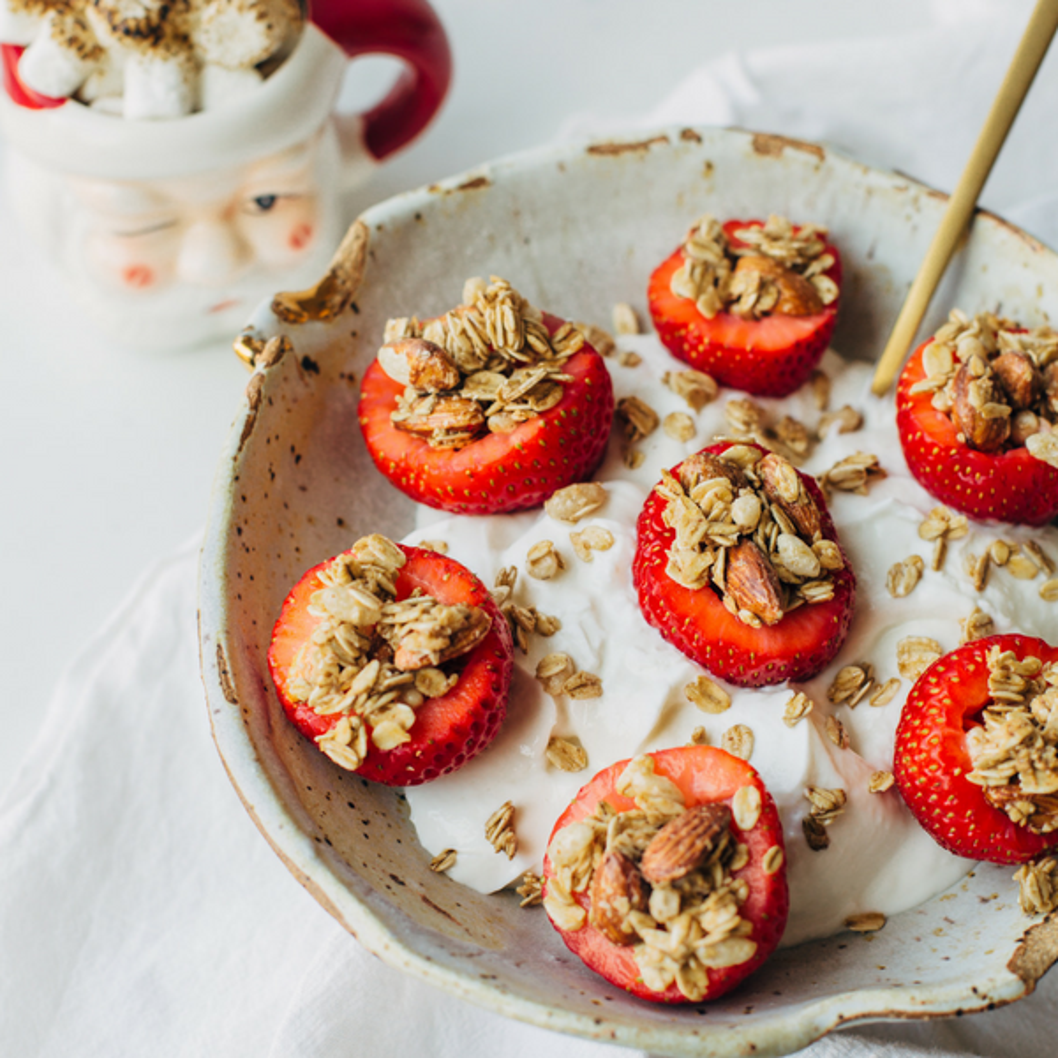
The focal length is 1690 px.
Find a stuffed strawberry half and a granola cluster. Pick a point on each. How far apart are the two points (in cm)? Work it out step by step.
Stuffed strawberry half: pixel (485, 404), depth ~ 29.3 cm
Granola cluster: pixel (660, 879), depth ~ 24.3 cm
Offset across the image ~ 7.6 cm
Depth offset = 29.3 - 24.3 = 5.0 cm
Distance = sqrt(offset across the image**2 + depth offset**2) = sqrt(7.6**2 + 5.0**2) = 9.1 cm
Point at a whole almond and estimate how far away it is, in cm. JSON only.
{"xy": [616, 896], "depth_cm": 24.4}
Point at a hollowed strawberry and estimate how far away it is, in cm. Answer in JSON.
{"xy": [662, 863], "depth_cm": 24.3}
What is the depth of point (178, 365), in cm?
39.1
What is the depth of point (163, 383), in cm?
38.9
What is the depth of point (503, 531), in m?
0.302
